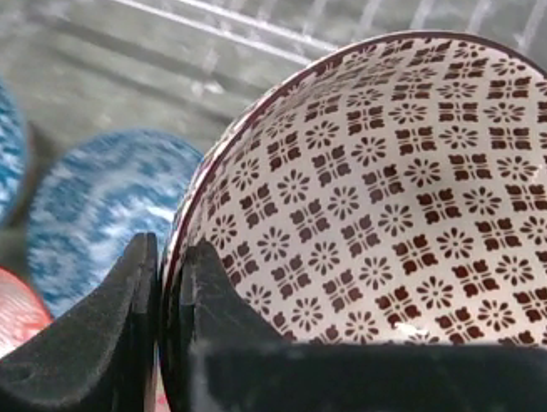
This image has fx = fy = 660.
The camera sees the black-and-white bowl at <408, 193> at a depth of 19 cm.
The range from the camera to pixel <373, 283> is 19 cm.
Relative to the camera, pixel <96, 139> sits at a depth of 35 cm.
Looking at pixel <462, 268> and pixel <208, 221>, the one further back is pixel <462, 268>.
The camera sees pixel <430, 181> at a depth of 19 cm.
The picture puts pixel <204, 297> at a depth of 10 cm.
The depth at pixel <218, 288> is 11 cm.
